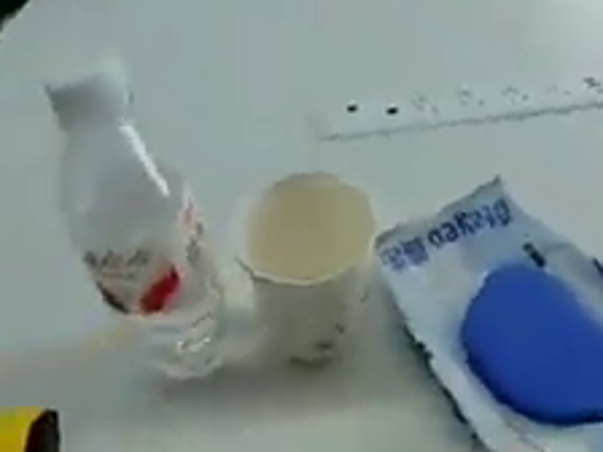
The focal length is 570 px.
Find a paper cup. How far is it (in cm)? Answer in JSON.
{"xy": [305, 256], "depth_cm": 25.6}
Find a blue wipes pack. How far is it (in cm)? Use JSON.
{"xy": [550, 359], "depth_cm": 27.0}
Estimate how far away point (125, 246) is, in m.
0.215
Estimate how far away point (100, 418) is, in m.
0.260
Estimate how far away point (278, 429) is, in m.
0.259
